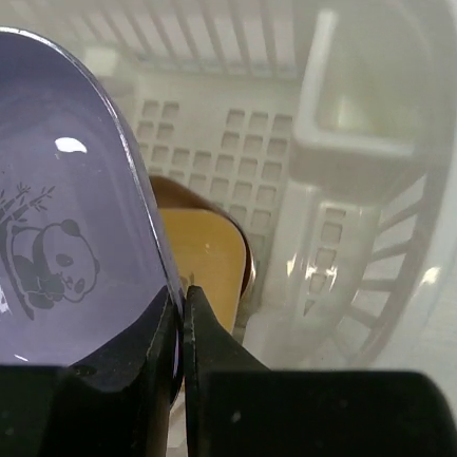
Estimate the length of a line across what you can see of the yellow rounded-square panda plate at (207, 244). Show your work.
Real size ≈ 9.4 cm
Edge pixels: (195, 209), (234, 324)
Size in the image = sqrt((234 - 195)^2 + (324 - 209)^2) = 121 px
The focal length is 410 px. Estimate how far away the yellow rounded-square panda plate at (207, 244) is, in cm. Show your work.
Distance from the camera = focal length * real size / size in the image = 410 * 9.4 / 121 = 31.9 cm
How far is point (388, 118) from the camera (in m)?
0.27
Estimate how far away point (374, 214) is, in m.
0.32
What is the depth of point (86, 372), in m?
0.07
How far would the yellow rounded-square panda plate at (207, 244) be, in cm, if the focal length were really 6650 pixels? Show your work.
Distance from the camera = focal length * real size / size in the image = 6650 * 9.4 / 121 = 516.6 cm
